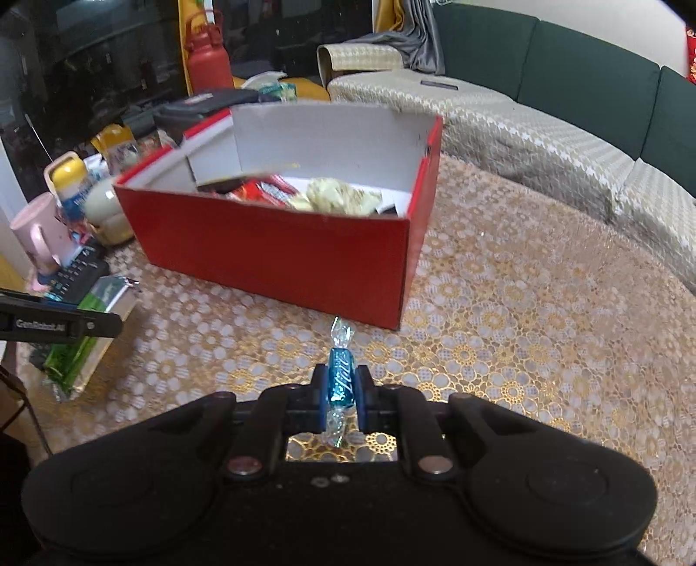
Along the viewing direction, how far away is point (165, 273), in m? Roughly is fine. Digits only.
0.31
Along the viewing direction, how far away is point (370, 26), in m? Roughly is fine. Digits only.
1.43
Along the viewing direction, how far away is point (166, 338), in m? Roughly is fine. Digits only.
0.25
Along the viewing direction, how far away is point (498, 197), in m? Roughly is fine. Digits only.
0.39
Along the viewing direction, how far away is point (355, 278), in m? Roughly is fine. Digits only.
0.22
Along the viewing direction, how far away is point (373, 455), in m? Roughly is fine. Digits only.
0.19
